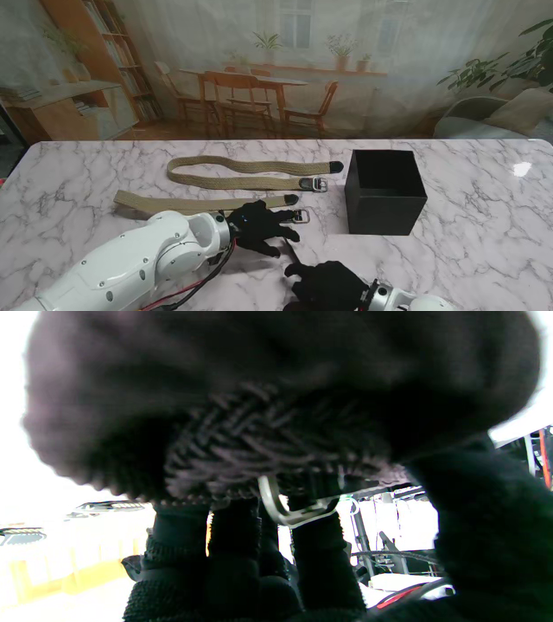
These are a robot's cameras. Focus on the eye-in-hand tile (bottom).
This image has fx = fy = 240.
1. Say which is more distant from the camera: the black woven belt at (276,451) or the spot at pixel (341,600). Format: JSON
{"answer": "spot at pixel (341,600)"}
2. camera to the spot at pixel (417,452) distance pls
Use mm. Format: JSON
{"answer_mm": 61}
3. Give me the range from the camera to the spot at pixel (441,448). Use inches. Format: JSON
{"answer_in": 2.4}
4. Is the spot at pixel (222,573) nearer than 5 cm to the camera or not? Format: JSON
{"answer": false}
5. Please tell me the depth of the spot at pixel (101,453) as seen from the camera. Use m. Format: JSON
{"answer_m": 0.056}
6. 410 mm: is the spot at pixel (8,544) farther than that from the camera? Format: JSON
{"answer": false}
